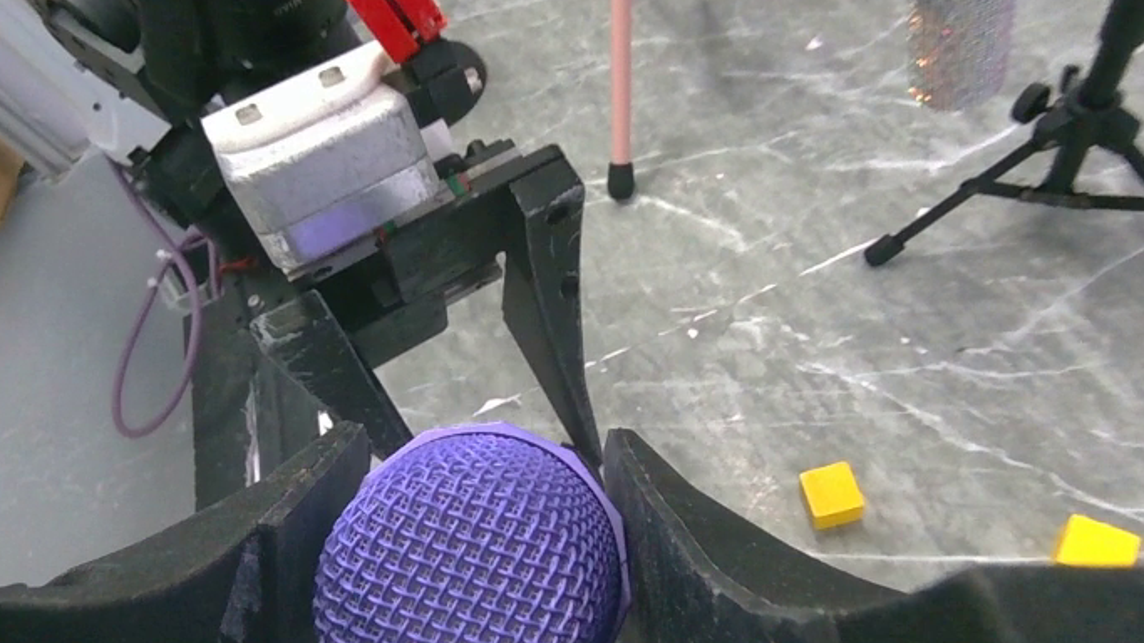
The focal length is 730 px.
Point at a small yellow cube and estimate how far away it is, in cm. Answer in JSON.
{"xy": [828, 483], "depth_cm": 37.3}
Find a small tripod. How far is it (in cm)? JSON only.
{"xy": [1084, 123], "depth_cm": 35.5}
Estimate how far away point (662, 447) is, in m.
0.44
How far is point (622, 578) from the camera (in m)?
0.11
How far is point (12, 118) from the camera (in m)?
0.78
